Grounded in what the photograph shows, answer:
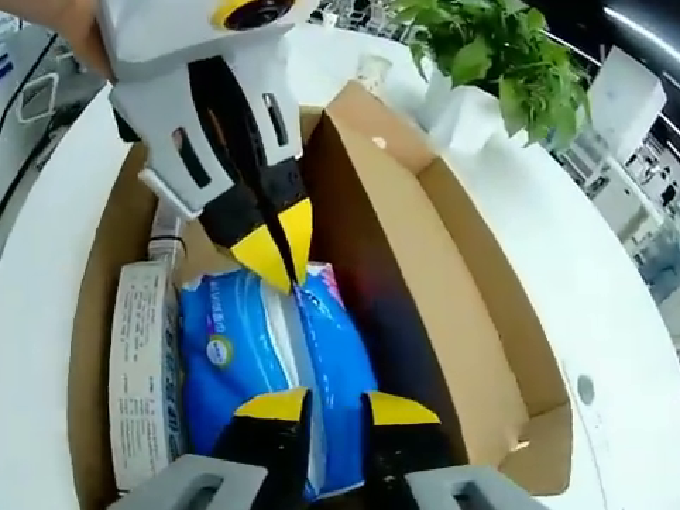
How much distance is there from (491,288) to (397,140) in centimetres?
18.0

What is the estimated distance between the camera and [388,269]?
0.511 feet

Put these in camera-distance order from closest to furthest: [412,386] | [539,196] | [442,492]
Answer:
[442,492] → [412,386] → [539,196]

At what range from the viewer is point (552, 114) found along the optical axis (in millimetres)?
332

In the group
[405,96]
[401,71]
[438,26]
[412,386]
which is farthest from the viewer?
[401,71]

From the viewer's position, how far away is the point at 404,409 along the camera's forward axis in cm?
8.9

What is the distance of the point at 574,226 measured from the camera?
1.562 feet

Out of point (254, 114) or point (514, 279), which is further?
point (514, 279)

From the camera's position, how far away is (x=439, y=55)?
1.217 feet

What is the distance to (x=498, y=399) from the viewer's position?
0.154 metres

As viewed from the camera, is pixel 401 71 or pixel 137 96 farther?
pixel 401 71

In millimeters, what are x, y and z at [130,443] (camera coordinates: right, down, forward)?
(-87, 79, 82)

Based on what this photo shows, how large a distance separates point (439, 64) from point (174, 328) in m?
0.481

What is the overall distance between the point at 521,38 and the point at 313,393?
50.1 cm

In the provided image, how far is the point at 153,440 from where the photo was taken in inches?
3.44

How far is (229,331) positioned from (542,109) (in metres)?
0.510

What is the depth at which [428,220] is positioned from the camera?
0.268 metres

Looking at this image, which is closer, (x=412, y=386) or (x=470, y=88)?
(x=412, y=386)

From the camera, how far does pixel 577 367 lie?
0.820 ft

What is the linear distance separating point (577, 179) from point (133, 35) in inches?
129.22

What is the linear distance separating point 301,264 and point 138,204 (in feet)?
0.419

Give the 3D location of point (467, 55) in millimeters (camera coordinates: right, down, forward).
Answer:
(161, -250, 287)

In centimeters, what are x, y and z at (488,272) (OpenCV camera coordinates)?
(14.1, 1.7, 25.7)
